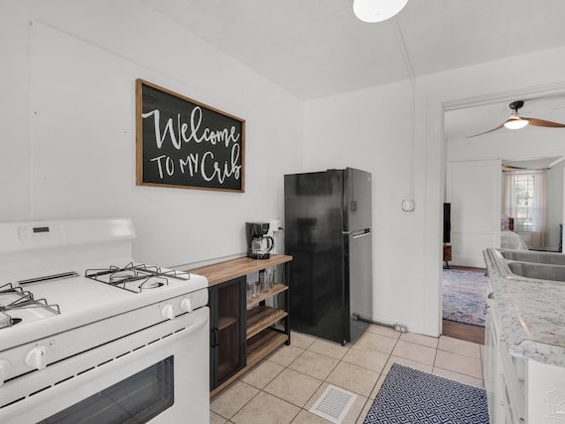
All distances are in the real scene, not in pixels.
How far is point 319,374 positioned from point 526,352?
175 cm

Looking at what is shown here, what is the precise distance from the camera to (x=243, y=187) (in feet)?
8.20

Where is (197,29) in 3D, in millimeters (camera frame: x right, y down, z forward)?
(-594, -1272, 2050)

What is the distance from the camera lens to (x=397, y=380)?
6.75 feet

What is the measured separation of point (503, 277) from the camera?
1.20 m

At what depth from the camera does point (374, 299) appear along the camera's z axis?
3.06 m

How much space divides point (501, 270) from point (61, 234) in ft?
6.53

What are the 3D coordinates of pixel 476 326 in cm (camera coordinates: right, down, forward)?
(198, 117, 301)

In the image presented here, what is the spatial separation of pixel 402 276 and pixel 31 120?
300 centimetres

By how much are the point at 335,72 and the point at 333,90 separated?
0.41m

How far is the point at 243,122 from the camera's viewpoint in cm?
248

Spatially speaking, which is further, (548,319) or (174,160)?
(174,160)

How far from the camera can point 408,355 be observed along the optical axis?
7.92 ft

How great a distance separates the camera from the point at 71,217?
147 cm

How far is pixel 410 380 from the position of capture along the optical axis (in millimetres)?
2060

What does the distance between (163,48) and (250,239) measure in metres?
1.50

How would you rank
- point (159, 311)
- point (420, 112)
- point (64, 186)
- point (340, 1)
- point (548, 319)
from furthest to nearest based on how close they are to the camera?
1. point (420, 112)
2. point (340, 1)
3. point (64, 186)
4. point (159, 311)
5. point (548, 319)

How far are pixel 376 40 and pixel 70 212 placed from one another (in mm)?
2302

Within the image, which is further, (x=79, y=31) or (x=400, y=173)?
(x=400, y=173)

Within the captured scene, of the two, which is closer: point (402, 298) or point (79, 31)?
point (79, 31)

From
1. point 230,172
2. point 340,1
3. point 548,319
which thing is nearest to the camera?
point 548,319

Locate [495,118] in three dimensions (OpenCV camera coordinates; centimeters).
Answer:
(312, -136, 430)

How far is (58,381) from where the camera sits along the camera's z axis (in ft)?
2.77
